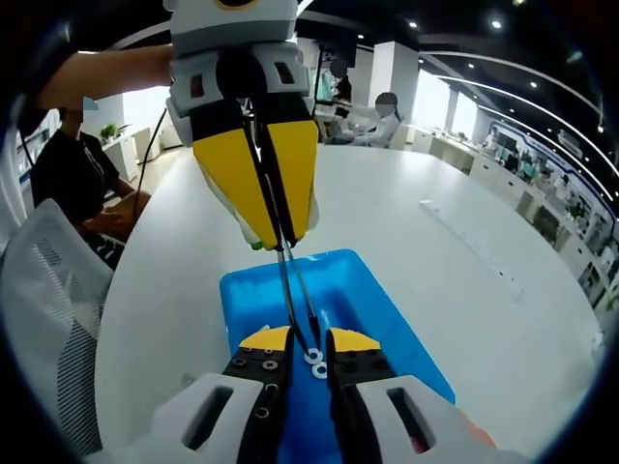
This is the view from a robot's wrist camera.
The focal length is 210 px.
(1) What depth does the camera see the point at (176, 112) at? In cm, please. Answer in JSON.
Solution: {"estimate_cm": 6.3}
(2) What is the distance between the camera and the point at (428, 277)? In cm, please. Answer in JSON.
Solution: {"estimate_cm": 23.6}
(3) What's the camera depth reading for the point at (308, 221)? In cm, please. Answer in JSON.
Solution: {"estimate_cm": 7.1}
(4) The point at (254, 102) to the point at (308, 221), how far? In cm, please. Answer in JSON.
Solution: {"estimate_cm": 6.1}
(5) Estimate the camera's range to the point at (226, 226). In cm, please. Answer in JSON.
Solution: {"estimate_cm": 28.6}
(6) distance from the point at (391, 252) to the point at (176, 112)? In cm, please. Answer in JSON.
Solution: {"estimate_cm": 27.9}
